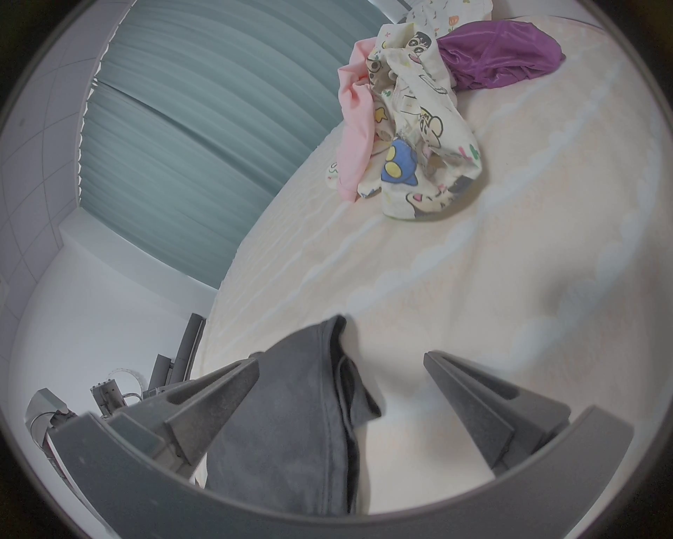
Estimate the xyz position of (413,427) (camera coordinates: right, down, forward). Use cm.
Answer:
(4.0, 8.1, 7.1)

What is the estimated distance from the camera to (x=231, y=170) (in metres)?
1.289

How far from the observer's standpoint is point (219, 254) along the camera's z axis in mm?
1921

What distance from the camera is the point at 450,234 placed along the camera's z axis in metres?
0.107

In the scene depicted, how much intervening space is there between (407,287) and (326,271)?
0.102m

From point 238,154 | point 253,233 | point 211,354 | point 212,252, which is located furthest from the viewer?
point 212,252

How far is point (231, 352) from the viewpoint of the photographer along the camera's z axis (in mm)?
342

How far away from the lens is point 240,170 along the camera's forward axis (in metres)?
1.304

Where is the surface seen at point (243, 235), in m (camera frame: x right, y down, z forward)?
(-0.979, -0.359, 1.784)

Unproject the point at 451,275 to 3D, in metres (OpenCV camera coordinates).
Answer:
(0.068, 0.003, 0.096)

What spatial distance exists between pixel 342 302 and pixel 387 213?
0.085 metres

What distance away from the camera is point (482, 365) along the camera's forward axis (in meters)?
0.064

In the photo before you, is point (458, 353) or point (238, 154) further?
point (238, 154)

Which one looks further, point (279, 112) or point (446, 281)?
point (279, 112)

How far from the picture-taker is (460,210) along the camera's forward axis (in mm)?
107

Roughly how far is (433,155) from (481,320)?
0.129 m

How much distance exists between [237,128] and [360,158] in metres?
1.517

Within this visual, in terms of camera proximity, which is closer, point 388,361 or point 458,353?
point 458,353

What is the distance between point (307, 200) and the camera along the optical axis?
0.413m

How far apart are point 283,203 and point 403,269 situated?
69.0 cm

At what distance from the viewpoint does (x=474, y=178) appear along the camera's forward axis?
0.086m

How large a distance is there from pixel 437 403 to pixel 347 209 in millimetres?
221

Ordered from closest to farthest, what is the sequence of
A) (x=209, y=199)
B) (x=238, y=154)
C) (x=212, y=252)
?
(x=238, y=154)
(x=209, y=199)
(x=212, y=252)
